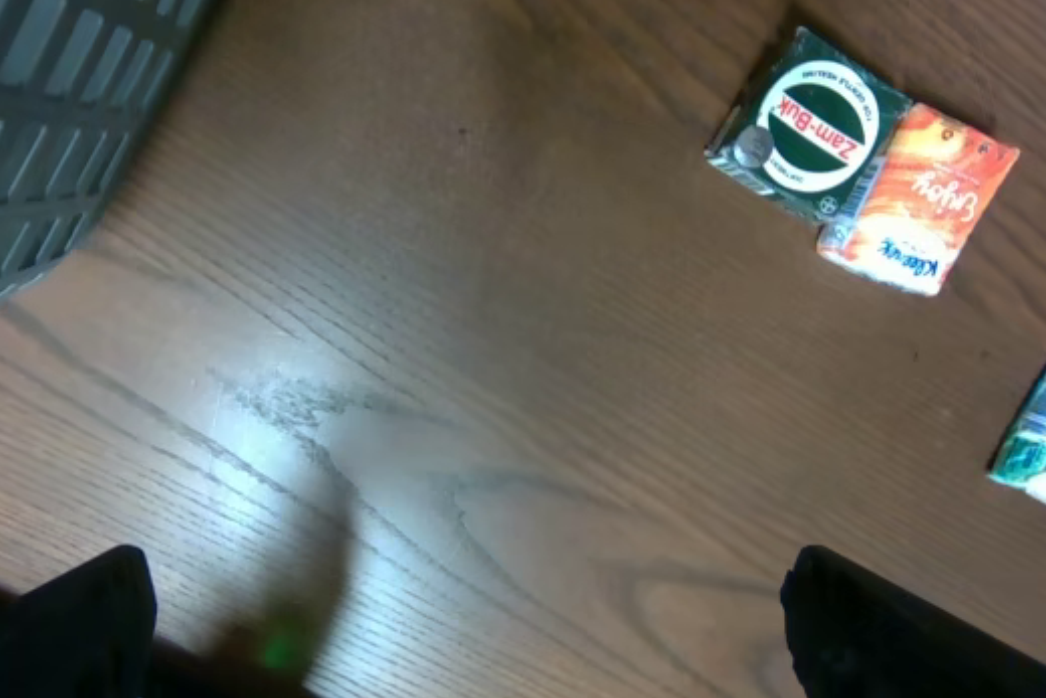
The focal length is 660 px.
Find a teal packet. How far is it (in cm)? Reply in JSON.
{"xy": [801, 141], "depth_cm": 28.9}
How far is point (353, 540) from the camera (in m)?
0.35
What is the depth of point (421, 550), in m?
0.35
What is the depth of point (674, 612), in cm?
36.8
